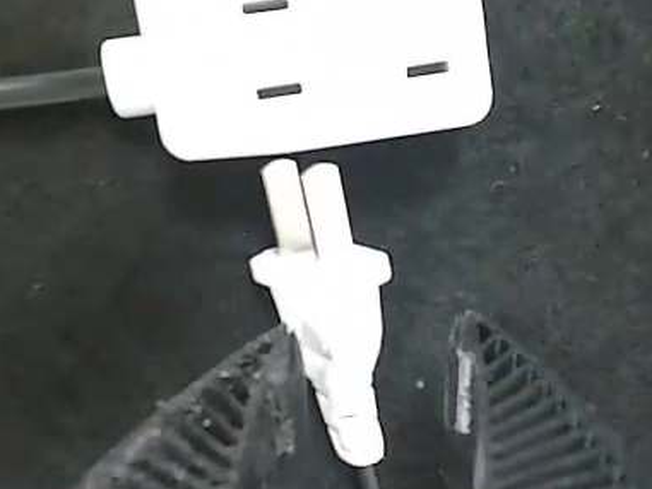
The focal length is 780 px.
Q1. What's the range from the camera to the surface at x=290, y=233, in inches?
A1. 4.8

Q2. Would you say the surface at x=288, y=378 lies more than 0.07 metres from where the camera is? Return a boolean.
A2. True

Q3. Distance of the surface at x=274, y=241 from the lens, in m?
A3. 0.135

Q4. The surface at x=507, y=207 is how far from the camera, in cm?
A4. 13.6

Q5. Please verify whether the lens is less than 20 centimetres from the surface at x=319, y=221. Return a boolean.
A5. True

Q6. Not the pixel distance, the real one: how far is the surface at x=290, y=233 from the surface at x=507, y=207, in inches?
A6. 1.6

